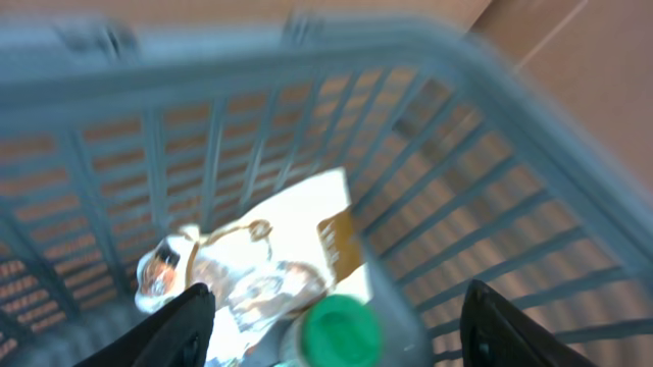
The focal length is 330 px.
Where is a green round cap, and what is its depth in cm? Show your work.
Position in the image: (341, 327)
Opposite edges: (301, 330), (380, 330)
Span in the image = 380 - 301 = 79 px
Physical span ≈ 6.8 cm
Distance from the camera = focal length · physical span / span in the image = 330 · 6.8 / 79 = 28.4 cm
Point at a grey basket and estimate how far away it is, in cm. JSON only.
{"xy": [166, 122], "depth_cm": 17.8}
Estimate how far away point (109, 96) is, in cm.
14.7
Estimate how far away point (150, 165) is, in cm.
19.6
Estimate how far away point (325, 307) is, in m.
0.279
